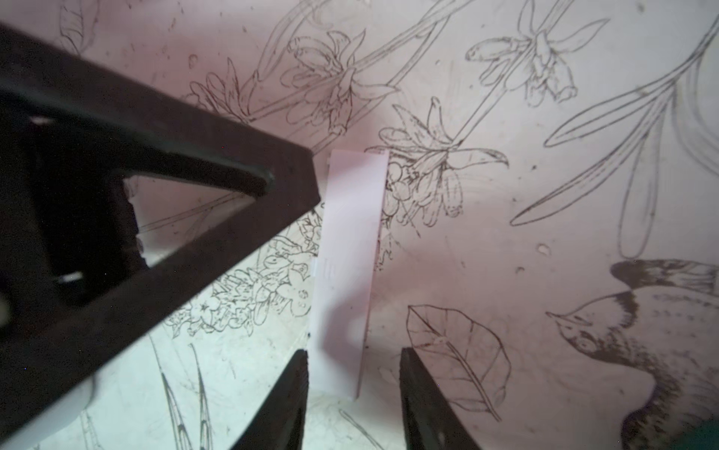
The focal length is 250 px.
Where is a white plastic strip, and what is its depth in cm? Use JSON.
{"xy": [358, 171], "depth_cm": 10.7}
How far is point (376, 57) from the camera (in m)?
0.11
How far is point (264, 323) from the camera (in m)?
0.12
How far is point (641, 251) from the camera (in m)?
0.09
